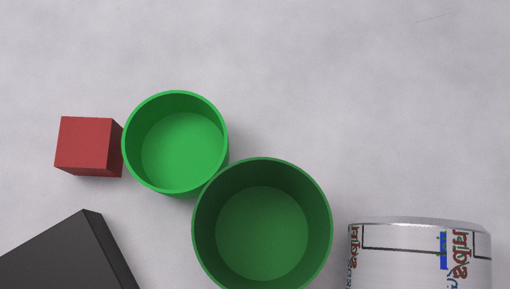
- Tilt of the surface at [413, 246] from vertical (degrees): 69 degrees
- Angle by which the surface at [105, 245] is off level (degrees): 90 degrees
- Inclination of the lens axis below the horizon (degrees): 76 degrees
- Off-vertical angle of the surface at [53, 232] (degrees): 90 degrees
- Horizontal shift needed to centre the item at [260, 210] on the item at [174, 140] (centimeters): 7.1 cm
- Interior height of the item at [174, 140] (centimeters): 3.3 cm
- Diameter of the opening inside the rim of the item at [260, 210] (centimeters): 6.8 cm
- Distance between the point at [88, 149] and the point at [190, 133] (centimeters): 6.3 cm
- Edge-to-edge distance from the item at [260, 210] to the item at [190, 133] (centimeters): 0.7 cm
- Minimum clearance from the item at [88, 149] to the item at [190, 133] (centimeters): 1.1 cm
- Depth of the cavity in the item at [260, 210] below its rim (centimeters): 5.8 cm
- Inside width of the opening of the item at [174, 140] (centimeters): 5.7 cm
